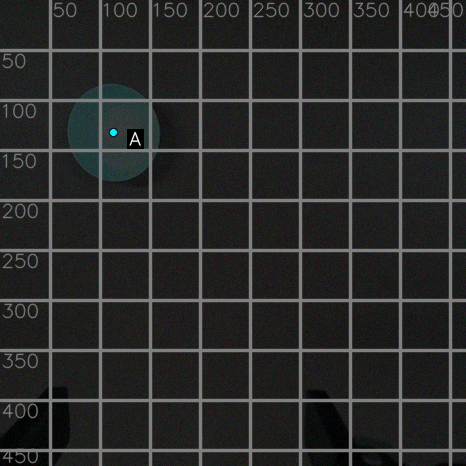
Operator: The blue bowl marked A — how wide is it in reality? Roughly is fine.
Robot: The real width of the blue bowl marked A is roughly 12 centimeters.
